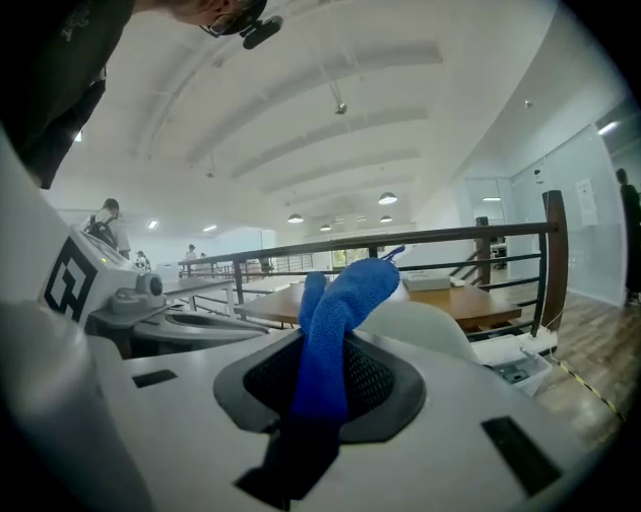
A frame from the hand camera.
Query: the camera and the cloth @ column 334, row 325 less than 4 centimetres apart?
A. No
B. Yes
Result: A.
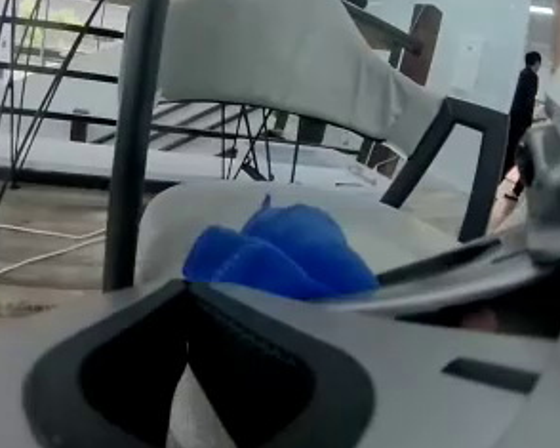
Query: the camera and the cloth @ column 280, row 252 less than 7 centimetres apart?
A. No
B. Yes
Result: A.
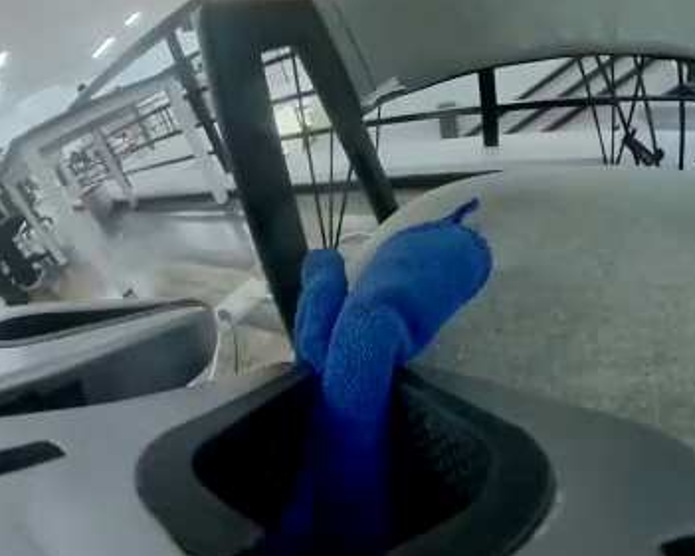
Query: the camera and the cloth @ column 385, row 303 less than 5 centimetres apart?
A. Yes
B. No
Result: B.
